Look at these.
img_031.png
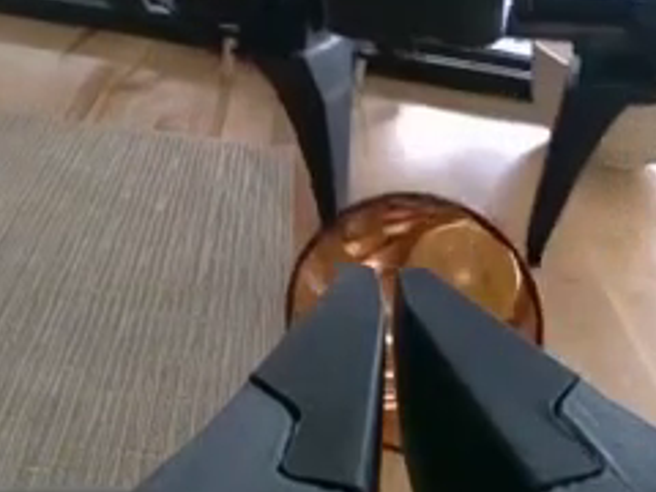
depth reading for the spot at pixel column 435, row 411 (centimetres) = 8.5
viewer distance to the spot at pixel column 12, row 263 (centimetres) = 41.1
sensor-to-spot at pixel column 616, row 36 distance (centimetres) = 25.9
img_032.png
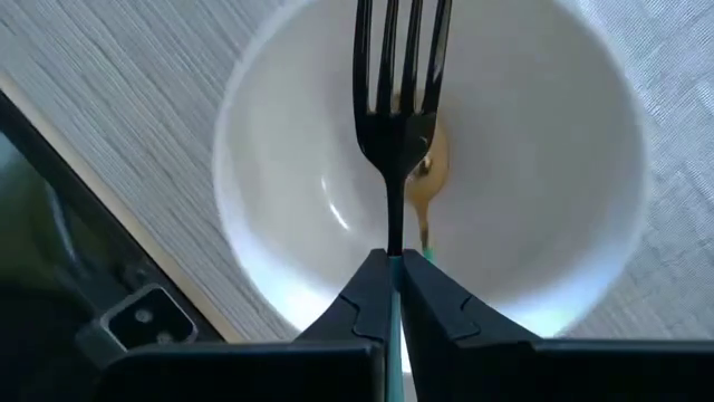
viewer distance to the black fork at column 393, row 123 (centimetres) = 10.3
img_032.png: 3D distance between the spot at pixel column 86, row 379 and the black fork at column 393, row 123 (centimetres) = 23.2
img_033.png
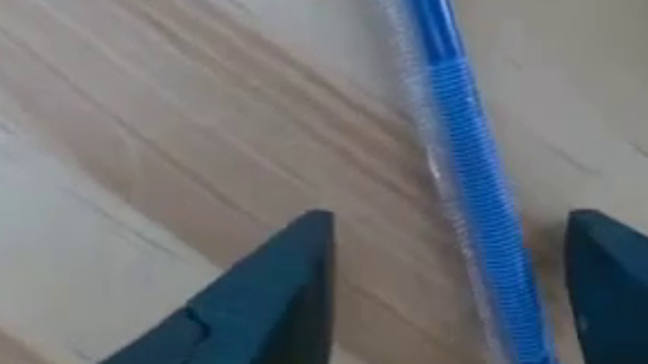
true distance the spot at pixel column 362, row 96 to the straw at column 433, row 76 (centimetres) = 1.0
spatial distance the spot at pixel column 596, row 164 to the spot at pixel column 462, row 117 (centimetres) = 2.0
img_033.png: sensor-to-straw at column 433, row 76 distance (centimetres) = 9.6
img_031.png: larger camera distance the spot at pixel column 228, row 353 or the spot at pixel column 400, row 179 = spot at pixel column 400, row 179
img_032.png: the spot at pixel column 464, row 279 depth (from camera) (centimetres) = 20.0
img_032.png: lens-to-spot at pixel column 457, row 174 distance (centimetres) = 18.6
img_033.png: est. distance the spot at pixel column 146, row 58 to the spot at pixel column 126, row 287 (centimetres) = 3.2
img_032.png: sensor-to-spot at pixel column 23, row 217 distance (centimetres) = 22.7
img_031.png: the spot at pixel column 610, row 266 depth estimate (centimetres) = 52.1
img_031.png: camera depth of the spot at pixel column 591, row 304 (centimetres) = 47.8
